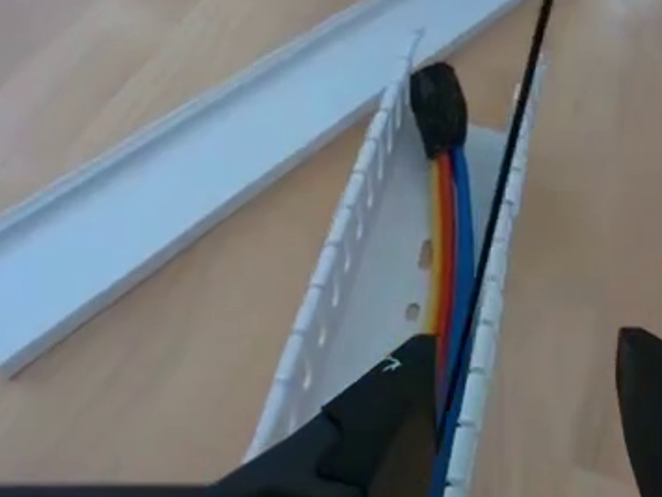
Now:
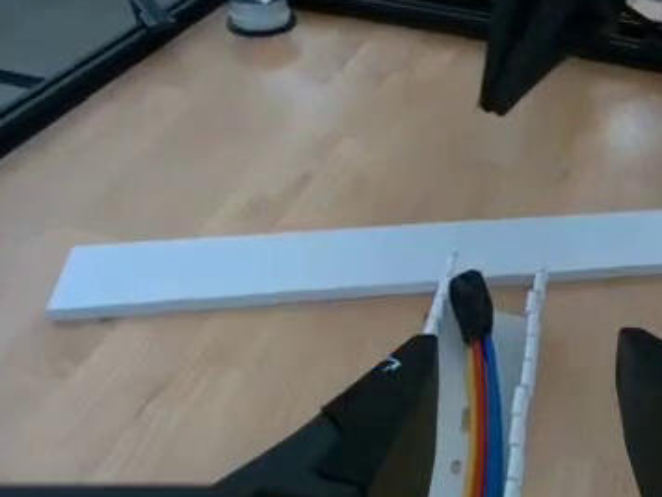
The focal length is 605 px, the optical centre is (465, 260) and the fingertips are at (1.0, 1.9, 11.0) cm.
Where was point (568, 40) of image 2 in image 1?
out of view
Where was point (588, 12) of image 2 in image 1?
out of view
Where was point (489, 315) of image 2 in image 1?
[462, 124]
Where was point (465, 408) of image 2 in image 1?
[425, 242]
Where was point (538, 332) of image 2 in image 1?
[523, 165]
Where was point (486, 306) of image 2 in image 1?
[458, 111]
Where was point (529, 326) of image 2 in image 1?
[513, 158]
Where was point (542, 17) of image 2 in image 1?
out of view
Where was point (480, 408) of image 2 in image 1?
[446, 240]
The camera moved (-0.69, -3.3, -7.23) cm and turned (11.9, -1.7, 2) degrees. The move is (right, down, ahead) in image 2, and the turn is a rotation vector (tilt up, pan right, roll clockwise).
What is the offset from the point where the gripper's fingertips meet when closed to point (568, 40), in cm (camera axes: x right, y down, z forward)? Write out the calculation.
In image 1: out of view, so can't triangulate
Depth by eye ~ 30.3 cm
Right of the camera = (x - centre x) * depth / focal length = (568 - 465) * 30.3 / 605 = 5.2 cm
Down from the camera = (y - centre y) * depth / focal length = (40 - 260) * 30.3 / 605 = -11.0 cm
From the fingertips = (right, down, depth) - fingertips = (5.2, -11.0, 30.3) - (1.0, 1.9, 11.0) = (4.2, -12.9, 19.3) cm
Between the fingers? no
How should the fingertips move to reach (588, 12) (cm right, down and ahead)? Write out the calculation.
In image 1: out of view, so can't triangulate
Depth by eye ~ 30.2 cm
Right of the camera = (x - centre x) * depth / focal length = (588 - 465) * 30.2 / 605 = 6.1 cm
Down from the camera = (y - centre y) * depth / focal length = (12 - 260) * 30.2 / 605 = -12.4 cm
From the fingertips = (right, down, depth) - fingertips = (6.1, -12.4, 30.2) - (1.0, 1.9, 11.0) = (5.1, -14.3, 19.2) cm
Between the fingers? no
